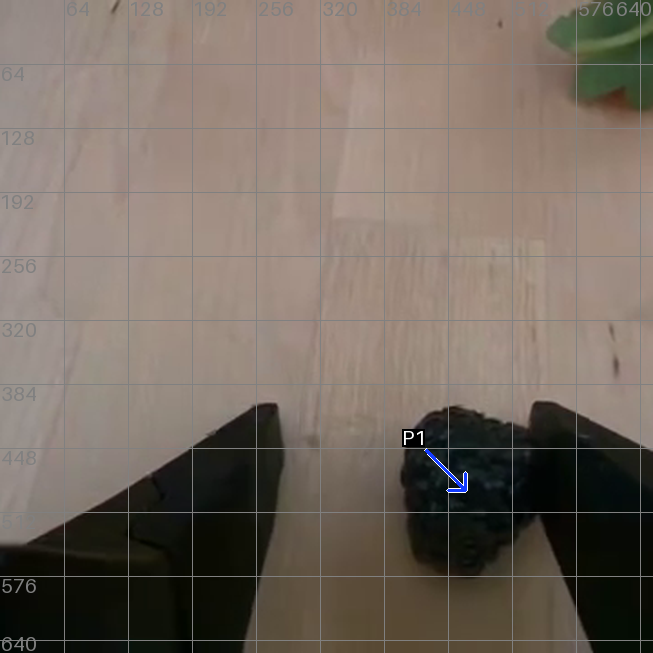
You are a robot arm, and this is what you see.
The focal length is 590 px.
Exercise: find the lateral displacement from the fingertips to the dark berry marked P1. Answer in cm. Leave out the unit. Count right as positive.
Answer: 0.8
